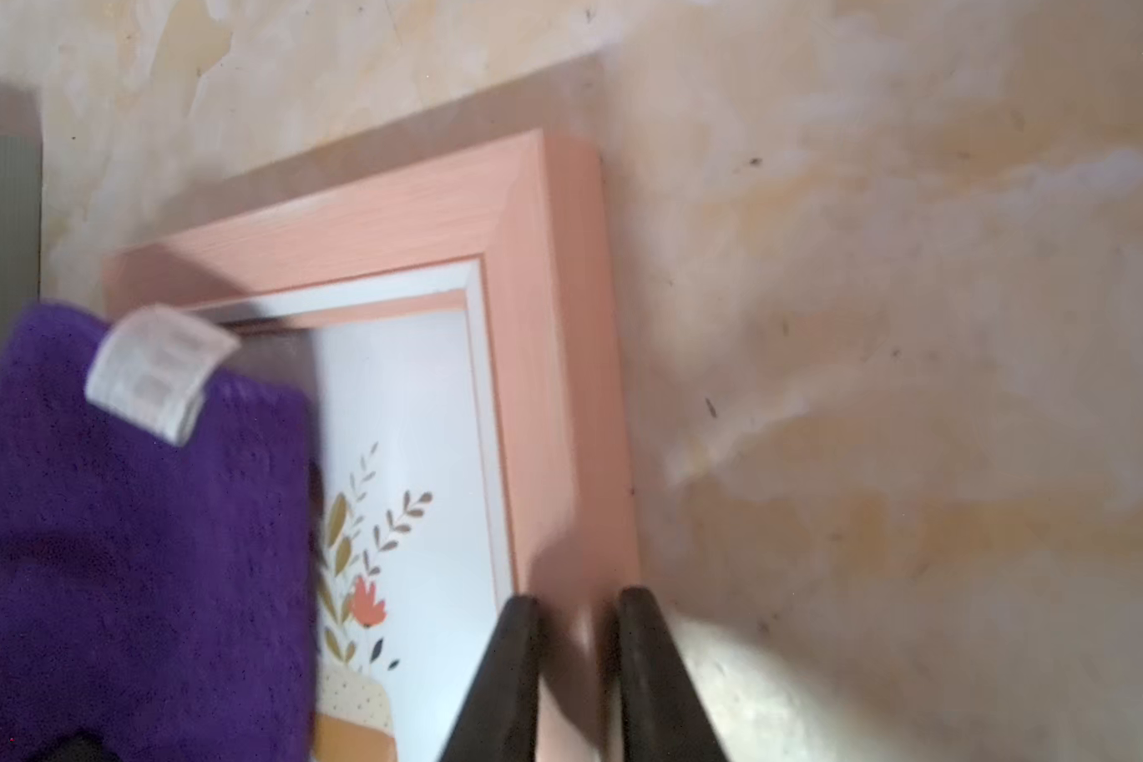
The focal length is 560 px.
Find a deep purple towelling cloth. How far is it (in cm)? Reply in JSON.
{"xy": [54, 578], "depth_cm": 12.8}
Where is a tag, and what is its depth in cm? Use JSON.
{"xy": [160, 353], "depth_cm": 12.4}
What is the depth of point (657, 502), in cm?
10.4
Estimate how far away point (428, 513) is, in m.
0.120
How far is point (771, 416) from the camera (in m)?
0.095
